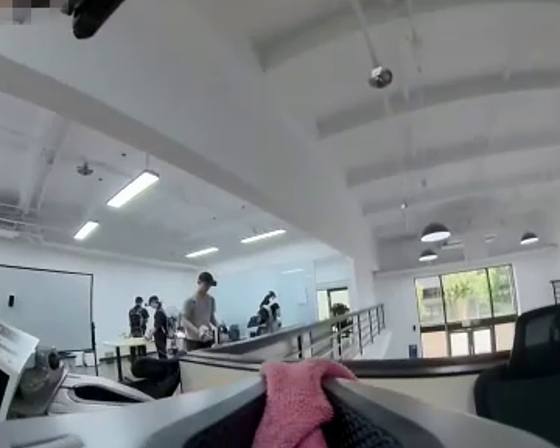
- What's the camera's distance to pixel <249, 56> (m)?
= 2.238
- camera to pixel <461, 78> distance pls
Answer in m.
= 2.426
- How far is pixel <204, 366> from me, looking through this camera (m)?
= 0.965
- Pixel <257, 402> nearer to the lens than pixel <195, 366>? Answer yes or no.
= yes
